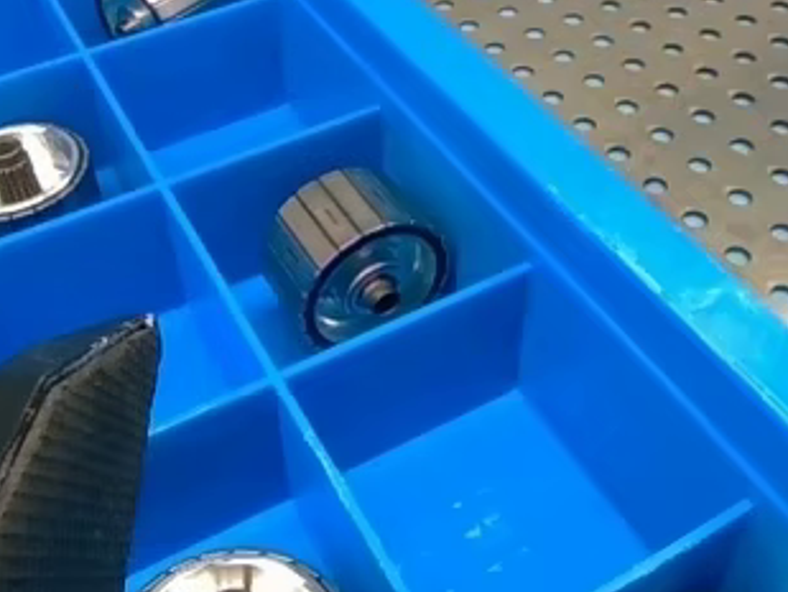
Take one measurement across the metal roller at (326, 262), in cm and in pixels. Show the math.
Physical size ~ 3.2 cm
Endpoints: (277, 287), (418, 217)
Apparent size = sqrt((418 - 277)**2 + (287 - 217)**2) = 157 px
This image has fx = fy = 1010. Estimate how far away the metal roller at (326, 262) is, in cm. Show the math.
Distance from the camera = focal length * physical size / apparent size = 1010 * 3.2 / 157 = 20.6 cm
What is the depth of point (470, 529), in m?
0.184
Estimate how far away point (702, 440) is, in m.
0.151
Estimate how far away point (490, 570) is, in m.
0.178
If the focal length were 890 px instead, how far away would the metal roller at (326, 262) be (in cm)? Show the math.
Distance from the camera = focal length * physical size / apparent size = 890 * 3.2 / 157 = 18.1 cm
